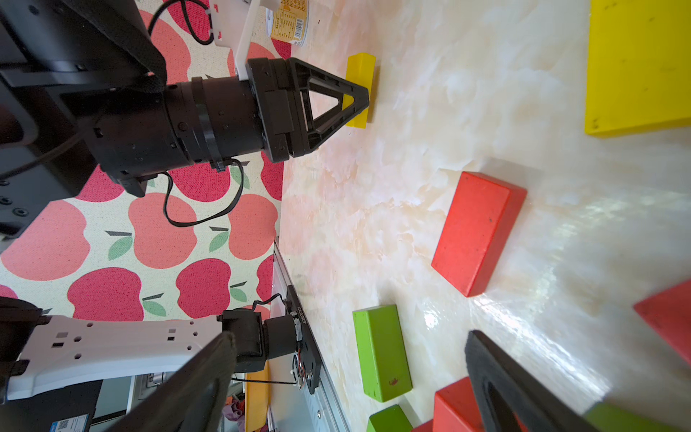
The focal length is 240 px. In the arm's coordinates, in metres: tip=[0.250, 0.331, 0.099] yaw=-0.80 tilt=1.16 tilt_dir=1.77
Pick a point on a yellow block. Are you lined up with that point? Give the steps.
Yellow block: at (620, 89)
Spot straight below the gripper: (489, 311)
Error right in the picture ≈ 0.057 m
Error up in the picture ≈ 0.089 m
Picture right, in the arm's axes = (cos(yaw), sin(yaw)) = (cos(-0.80), sin(-0.80)) = (0.697, -0.717)
Picture up, in the arm's axes = (-sin(yaw), cos(yaw)) = (0.717, 0.697)
Move = error right · picture right + error up · picture up = 0.057 · (0.697, -0.717) + 0.089 · (0.717, 0.697) = (0.104, 0.021) m
Goal = tip + move = (0.250, 0.331) + (0.104, 0.021) = (0.354, 0.352) m
Length of the move = √(0.104² + 0.021²) = 0.106 m
Lined up (within 0.02 m)? 0.106 ≥ 0.02, so no
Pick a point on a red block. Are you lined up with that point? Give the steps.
Red block: at (488, 200)
Spot straight below the gripper: (489, 311)
Error right in the picture ≈ 0.010 m
Error up in the picture ≈ 0.057 m
Picture right, in the arm's axes = (cos(yaw), sin(yaw)) = (cos(-0.80), sin(-0.80)) = (0.697, -0.717)
Picture up, in the arm's axes = (-sin(yaw), cos(yaw)) = (0.717, 0.697)
Move = error right · picture right + error up · picture up = 0.010 · (0.697, -0.717) + 0.057 · (0.717, 0.697) = (0.048, 0.033) m
Goal = tip + move = (0.250, 0.331) + (0.048, 0.033) = (0.298, 0.364) m
Length of the move = √(0.048² + 0.033²) = 0.058 m
Lined up (within 0.02 m)? 0.058 ≥ 0.02, so no
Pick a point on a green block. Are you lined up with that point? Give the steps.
Green block: at (385, 371)
Spot straight below the gripper: (489, 311)
Error right in the picture ≈ -0.071 m
Error up in the picture ≈ -0.060 m
Picture right, in the arm's axes = (cos(yaw), sin(yaw)) = (cos(-0.80), sin(-0.80)) = (0.697, -0.717)
Picture up, in the arm's axes = (-sin(yaw), cos(yaw)) = (0.717, 0.697)
Move = error right · picture right + error up · picture up = -0.071 · (0.697, -0.717) + (-0.060) · (0.717, 0.697) = (-0.093, 0.009) m
Goal = tip + move = (0.250, 0.331) + (-0.093, 0.009) = (0.157, 0.340) m
Length of the move = √((-0.093)² + 0.009²) = 0.093 m
Lined up (within 0.02 m)? 0.093 ≥ 0.02, so no
